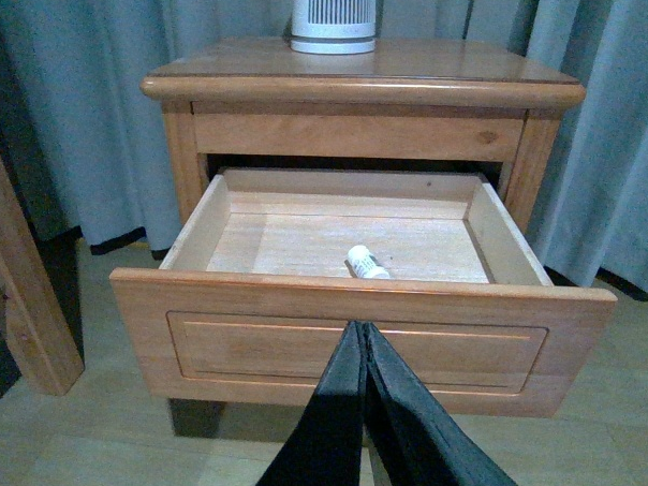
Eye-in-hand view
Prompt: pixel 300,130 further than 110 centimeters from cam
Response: no

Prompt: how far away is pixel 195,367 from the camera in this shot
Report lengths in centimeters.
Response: ~35.7 centimeters

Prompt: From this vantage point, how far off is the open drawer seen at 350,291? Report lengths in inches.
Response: ~12.1 inches

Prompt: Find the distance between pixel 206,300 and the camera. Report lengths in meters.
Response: ~0.320 meters

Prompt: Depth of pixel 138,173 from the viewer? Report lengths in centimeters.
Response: ~93.9 centimeters

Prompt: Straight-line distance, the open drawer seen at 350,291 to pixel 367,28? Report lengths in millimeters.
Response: ~476 millimeters

